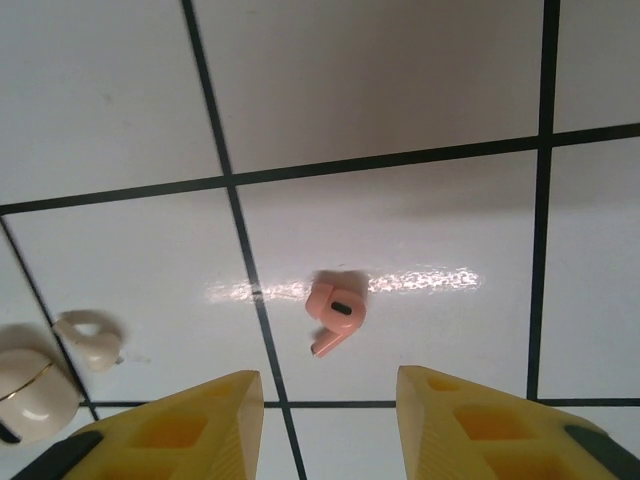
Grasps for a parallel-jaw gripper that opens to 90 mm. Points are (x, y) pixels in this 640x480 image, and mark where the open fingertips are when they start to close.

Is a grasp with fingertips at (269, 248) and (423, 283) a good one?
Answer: No

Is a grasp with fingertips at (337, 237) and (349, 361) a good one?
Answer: Yes

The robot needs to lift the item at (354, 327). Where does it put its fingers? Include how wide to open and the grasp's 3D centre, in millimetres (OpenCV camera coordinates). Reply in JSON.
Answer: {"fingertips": [[332, 341], [343, 260]], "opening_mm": 35, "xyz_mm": [6, 21, 144]}

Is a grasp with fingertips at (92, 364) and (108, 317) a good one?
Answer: Yes

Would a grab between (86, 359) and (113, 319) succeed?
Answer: Yes

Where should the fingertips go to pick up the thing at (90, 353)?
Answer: [[102, 377], [125, 317]]

